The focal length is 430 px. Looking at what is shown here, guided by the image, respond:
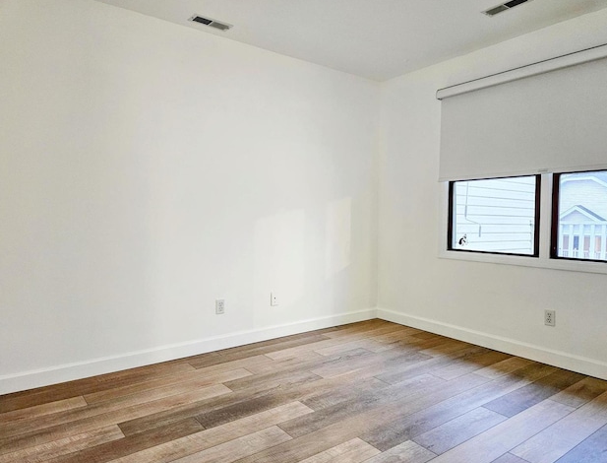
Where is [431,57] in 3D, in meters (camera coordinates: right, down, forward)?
(1.16, -1.57, 3.88)

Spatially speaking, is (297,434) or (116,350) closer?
(297,434)

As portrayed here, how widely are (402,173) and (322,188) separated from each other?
88cm

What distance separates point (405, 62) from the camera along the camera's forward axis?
401 centimetres

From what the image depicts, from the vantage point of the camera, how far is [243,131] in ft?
11.8

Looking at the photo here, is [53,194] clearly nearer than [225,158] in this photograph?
Yes

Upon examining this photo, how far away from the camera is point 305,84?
4016mm

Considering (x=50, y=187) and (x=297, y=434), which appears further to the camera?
(x=50, y=187)

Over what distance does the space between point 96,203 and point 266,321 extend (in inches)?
67.1

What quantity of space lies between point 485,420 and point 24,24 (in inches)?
143

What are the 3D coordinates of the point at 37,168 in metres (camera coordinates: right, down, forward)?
(-1.69, -0.40, 2.73)

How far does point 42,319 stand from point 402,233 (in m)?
3.21

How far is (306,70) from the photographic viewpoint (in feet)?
13.2

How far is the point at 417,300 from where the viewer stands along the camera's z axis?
426cm

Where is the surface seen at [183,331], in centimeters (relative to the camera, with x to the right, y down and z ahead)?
(-94, 78, 335)

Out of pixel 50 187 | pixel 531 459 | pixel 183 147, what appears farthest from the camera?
pixel 183 147

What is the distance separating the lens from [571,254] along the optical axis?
316cm

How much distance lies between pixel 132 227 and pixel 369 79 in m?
2.85

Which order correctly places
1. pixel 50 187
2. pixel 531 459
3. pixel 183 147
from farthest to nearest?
pixel 183 147, pixel 50 187, pixel 531 459

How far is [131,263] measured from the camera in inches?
122

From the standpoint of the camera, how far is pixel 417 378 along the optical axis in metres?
2.95

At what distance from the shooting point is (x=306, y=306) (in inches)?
161

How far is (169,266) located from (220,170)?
0.87 m
